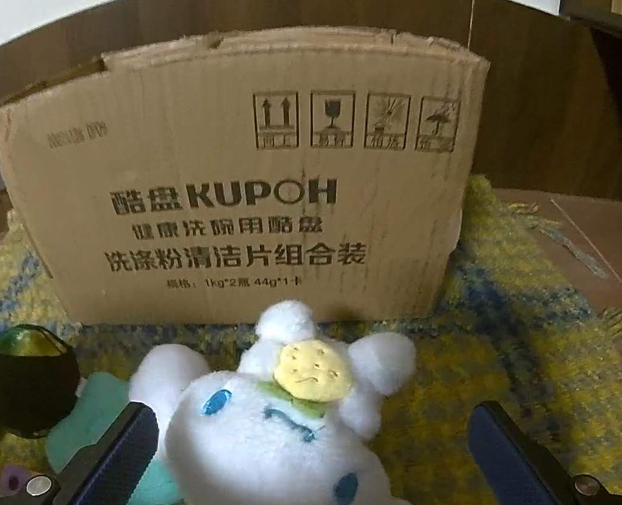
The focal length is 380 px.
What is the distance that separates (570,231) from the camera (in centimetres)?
32.1

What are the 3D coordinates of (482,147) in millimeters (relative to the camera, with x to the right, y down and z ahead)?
(173, -112, 350)

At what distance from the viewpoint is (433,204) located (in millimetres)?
166

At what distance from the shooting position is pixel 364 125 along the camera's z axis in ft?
0.467

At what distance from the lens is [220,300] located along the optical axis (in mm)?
201

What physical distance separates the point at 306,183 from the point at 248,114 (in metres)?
0.039

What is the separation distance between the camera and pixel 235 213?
0.545 ft

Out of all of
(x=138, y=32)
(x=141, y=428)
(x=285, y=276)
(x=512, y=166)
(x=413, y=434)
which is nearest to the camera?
(x=141, y=428)

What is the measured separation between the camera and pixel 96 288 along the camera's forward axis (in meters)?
0.191

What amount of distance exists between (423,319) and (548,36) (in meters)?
0.311

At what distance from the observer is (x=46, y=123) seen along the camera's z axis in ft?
0.426

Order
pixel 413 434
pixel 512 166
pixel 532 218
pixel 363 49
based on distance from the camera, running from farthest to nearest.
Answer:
pixel 512 166
pixel 532 218
pixel 413 434
pixel 363 49

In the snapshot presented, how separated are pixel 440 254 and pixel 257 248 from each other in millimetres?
91

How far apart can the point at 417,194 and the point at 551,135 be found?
30.1 cm

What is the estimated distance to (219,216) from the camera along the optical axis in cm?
16.7

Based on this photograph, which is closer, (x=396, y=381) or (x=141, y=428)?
(x=141, y=428)

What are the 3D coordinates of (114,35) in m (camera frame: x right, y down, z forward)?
(-0.164, -0.189, 0.251)

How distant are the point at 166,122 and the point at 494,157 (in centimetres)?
33.5

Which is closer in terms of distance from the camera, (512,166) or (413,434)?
(413,434)

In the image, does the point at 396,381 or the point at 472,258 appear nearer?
the point at 396,381

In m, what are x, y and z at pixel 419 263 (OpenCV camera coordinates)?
(0.055, 0.005, 0.187)

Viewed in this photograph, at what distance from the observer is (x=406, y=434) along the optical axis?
0.527ft

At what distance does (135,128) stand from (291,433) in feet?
0.422
